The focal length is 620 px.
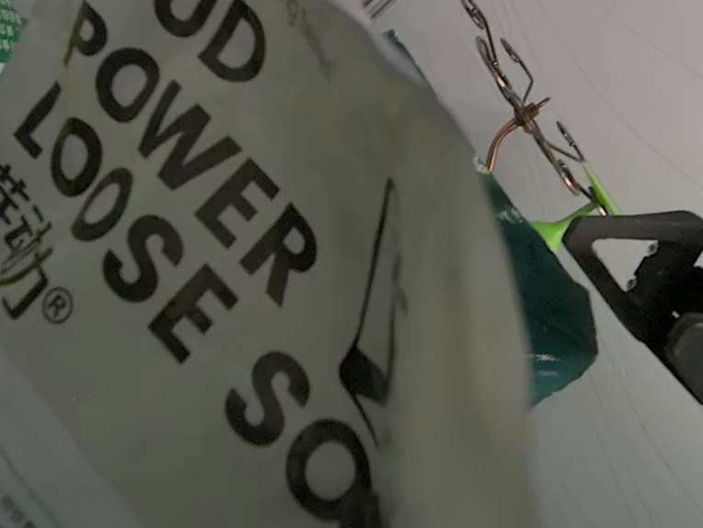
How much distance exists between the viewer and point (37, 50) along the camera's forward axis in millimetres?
133

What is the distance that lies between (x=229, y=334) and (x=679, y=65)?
734 mm

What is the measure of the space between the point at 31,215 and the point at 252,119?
5.2 centimetres

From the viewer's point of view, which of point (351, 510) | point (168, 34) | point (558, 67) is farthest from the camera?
point (558, 67)

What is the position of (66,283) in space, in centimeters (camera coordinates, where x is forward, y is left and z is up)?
(12.1, 5.3, -0.2)

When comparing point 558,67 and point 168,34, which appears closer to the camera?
point 168,34

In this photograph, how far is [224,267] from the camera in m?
0.108

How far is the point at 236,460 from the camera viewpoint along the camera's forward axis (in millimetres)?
103

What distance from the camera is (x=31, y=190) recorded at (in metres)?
0.129

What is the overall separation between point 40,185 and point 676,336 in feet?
0.680

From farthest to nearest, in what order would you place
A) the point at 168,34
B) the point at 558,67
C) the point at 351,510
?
the point at 558,67
the point at 168,34
the point at 351,510

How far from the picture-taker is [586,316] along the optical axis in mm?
360

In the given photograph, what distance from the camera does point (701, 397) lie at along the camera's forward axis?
22.7 cm

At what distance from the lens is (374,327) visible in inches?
3.80

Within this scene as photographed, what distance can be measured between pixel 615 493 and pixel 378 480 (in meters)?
0.758

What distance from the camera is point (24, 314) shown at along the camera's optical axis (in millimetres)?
124

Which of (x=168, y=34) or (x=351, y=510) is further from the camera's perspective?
(x=168, y=34)

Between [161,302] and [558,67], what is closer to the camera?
[161,302]

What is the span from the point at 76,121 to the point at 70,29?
0.062ft

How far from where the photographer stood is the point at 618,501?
2.447 feet

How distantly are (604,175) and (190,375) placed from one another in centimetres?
71.6

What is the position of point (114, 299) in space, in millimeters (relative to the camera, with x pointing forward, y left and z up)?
(116, 42, -5)

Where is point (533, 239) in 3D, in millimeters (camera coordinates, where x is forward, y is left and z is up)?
(349, -105, 15)
